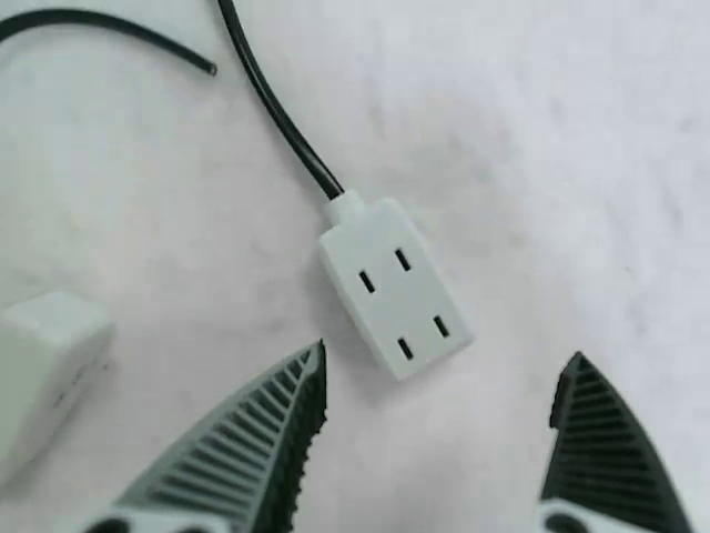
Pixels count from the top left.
Query: how wide the white plug at pixel (395, 297) is?
Result: The width across the white plug at pixel (395, 297) works out to 28 mm.
Query: Sanity check: how long is the white plug at pixel (395, 297) really?
Result: The real-world length of the white plug at pixel (395, 297) comes to approximately 56 mm.
